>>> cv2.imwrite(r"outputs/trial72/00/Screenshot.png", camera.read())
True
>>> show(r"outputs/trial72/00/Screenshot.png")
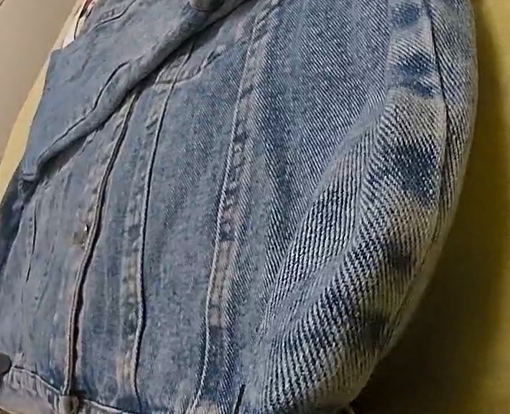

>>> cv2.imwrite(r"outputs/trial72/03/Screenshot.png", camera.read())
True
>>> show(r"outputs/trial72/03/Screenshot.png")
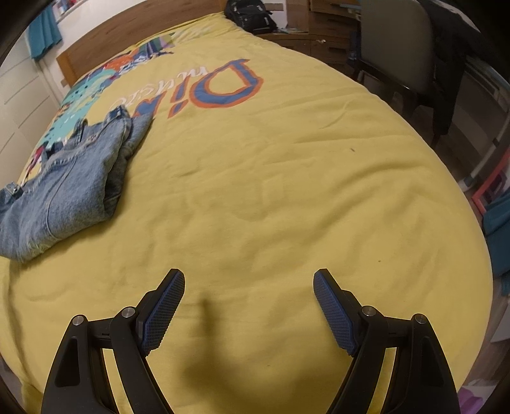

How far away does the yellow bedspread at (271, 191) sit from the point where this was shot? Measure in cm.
about 16.4 centimeters
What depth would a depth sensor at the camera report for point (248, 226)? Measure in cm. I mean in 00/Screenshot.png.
about 14.5 centimeters
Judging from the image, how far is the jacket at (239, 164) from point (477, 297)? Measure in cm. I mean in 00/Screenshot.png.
about 9.6 centimeters
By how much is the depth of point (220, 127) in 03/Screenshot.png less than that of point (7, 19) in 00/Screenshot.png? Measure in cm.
105.0 centimeters
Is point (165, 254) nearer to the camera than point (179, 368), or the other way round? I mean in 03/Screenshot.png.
point (179, 368)
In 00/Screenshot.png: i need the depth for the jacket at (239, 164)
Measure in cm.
about 16.0 centimeters
